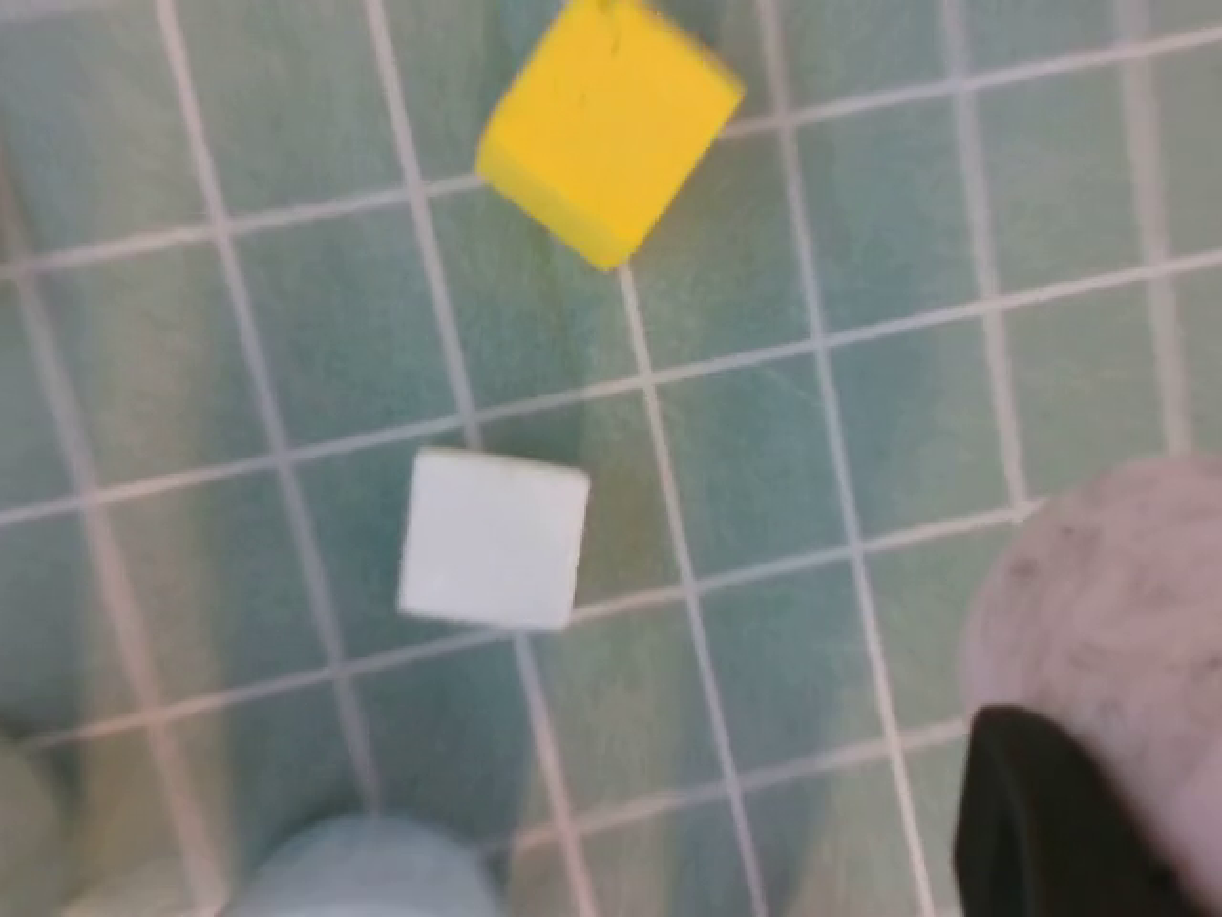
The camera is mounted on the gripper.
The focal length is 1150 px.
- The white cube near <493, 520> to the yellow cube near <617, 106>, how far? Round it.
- approx. 3 inches
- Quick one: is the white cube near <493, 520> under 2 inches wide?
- yes
